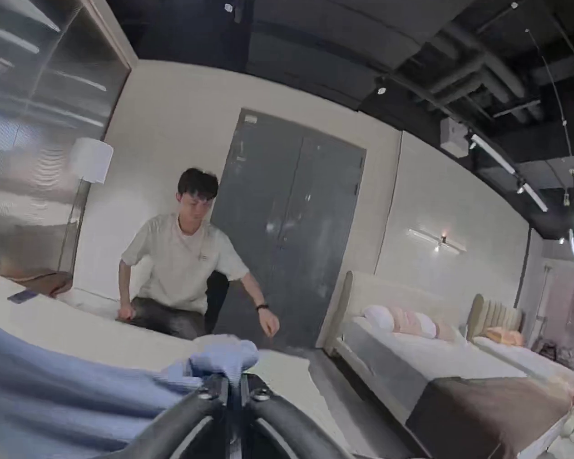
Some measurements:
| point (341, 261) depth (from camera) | 275.7 cm |
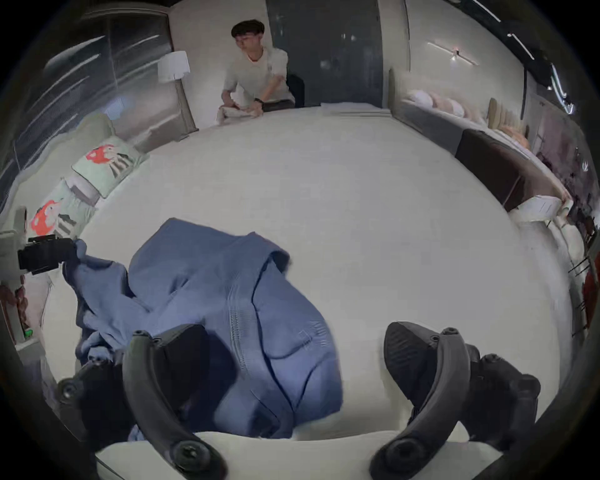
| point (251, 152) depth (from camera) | 41.3 cm |
